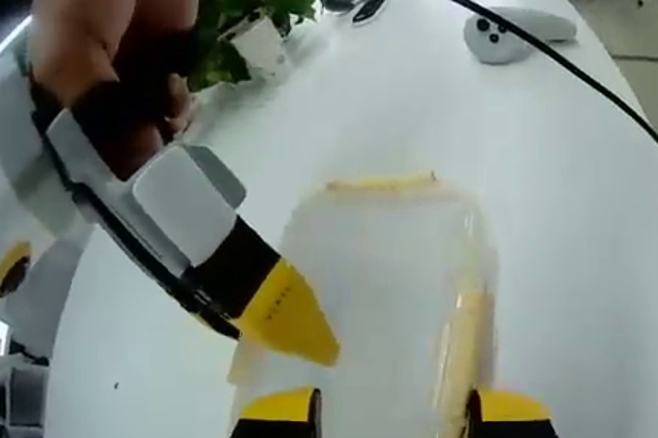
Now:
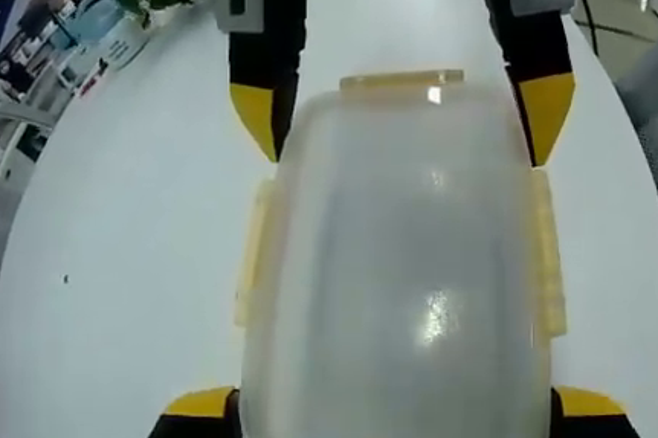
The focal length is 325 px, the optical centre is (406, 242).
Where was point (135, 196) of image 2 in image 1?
[170, 336]
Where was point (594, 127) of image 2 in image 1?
[656, 335]
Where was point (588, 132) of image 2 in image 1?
[647, 344]
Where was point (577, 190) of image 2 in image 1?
[609, 436]
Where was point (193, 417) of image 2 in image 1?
on the gripper
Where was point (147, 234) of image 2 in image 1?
[182, 385]
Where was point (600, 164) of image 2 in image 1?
[649, 394]
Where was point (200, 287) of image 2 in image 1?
out of view
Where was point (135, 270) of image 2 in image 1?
[174, 415]
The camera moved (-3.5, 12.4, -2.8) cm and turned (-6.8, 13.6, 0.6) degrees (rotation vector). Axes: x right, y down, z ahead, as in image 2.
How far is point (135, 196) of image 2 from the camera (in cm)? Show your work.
In image 1: (170, 336)
Lens distortion: too large to triangulate
Estimated depth ≈ 24.5 cm
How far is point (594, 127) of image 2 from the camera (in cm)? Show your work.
In image 1: (656, 335)
Lens distortion: too large to triangulate
Estimated depth ≈ 21.0 cm
